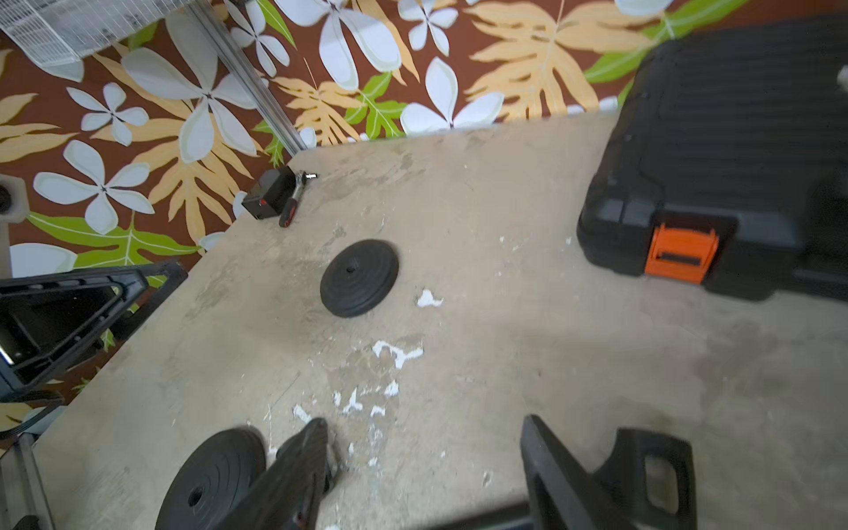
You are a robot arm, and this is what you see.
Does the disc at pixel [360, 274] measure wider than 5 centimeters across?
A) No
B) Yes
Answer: B
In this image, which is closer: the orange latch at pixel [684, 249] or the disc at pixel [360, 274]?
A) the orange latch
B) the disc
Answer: A
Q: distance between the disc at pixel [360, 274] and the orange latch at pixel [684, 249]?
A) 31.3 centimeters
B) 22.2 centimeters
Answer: A
